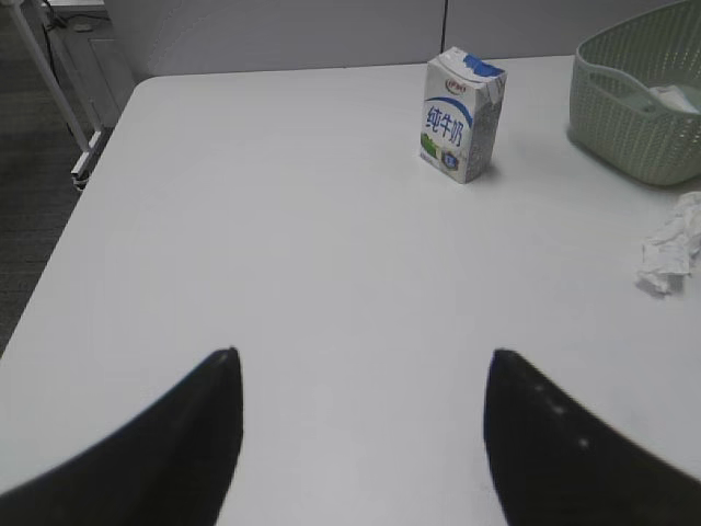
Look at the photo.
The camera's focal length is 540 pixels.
**The basket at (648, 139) sideways from the fingers: how far?**
Right by 25.0 cm

